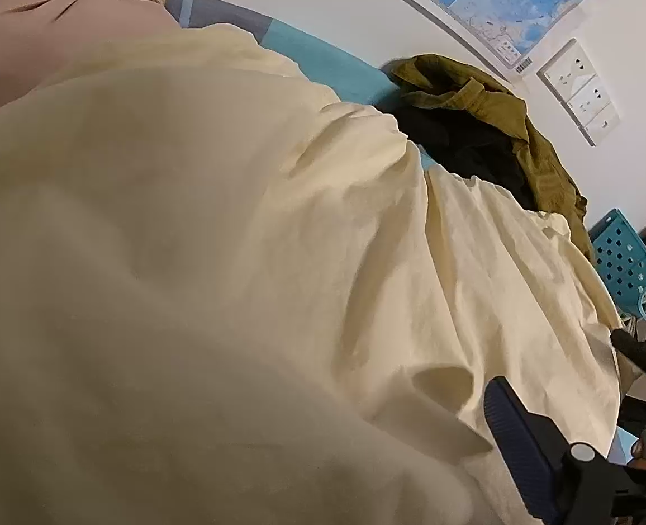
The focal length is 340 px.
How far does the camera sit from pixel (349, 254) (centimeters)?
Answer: I'd estimate 11.7 centimeters.
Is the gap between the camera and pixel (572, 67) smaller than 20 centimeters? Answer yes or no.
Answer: no
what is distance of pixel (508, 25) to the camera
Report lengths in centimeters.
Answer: Looks like 30.0 centimeters.
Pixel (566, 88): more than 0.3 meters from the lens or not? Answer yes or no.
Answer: yes
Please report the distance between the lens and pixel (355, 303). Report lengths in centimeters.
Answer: The camera is 10.7 centimeters from pixel (355, 303).
